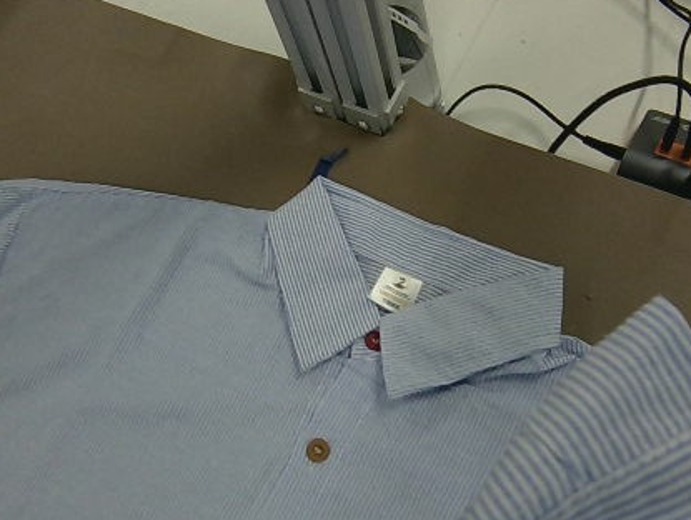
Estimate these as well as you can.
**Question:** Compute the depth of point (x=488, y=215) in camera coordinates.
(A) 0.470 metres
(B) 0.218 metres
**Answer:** A

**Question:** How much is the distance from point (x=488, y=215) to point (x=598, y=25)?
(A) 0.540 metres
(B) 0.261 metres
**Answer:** B

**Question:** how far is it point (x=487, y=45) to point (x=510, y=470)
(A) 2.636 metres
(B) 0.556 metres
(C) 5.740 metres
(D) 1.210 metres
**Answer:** B

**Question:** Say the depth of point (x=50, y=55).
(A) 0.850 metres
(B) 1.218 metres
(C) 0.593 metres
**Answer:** C

